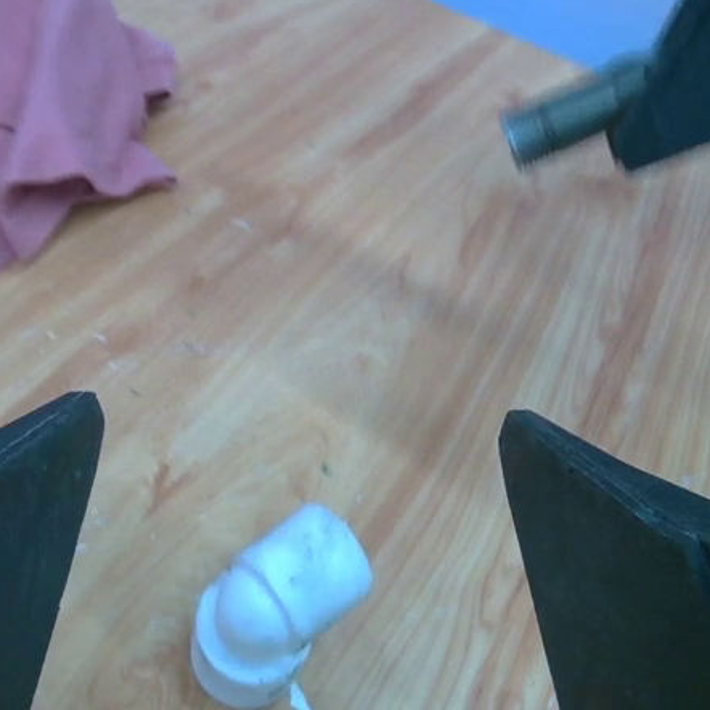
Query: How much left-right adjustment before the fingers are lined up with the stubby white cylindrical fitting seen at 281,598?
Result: Left 0.005 m
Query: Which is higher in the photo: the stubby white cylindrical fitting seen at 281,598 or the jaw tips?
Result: The jaw tips
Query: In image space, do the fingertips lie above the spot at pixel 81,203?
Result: No
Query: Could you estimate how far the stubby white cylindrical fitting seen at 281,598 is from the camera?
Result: 0.190 m
